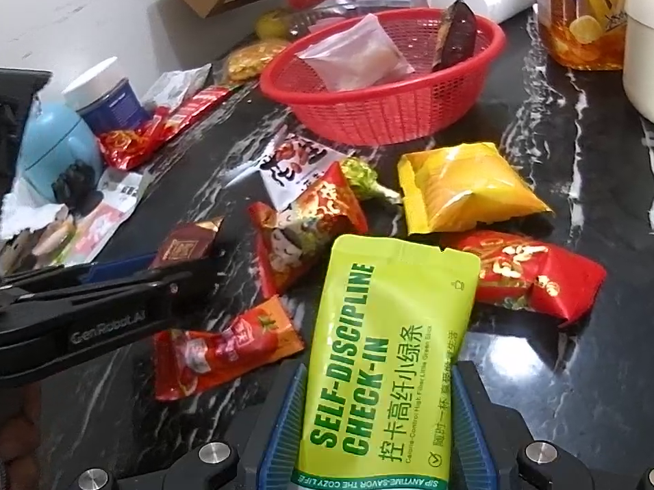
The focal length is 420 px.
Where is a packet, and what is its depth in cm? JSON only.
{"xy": [453, 187], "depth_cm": 19.5}
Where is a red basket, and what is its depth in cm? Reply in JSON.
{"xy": [422, 104], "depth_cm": 24.3}
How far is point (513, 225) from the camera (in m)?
0.214
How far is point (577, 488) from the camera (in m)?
0.064
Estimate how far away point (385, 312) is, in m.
0.131
